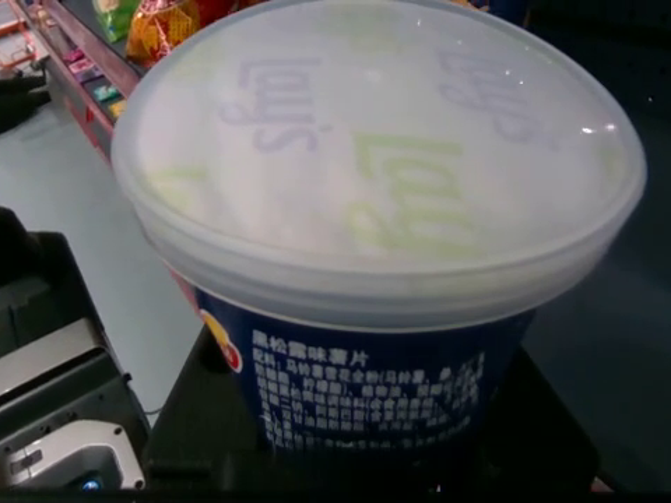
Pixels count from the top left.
The spot at column 164, row 301 is at a depth of 161.6 centimetres.
The camera sees the spot at column 65, row 260 at a depth of 57.5 centimetres.
Comparing how far the spot at column 146, row 309 and the spot at column 25, row 379 are from the camera, the farther is the spot at column 146, row 309.
distance from the spot at column 146, row 309 to the spot at column 25, row 379 is roughly 120.0 centimetres
Judging by eye, the spot at column 653, row 470 is 23.2 centimetres from the camera.
The distance separating the spot at column 653, row 470 and the spot at column 65, row 260 is roughly 62.3 centimetres.
Measured from the camera, the farther of the spot at column 566, row 37 and the spot at column 6, row 161 is the spot at column 6, row 161.
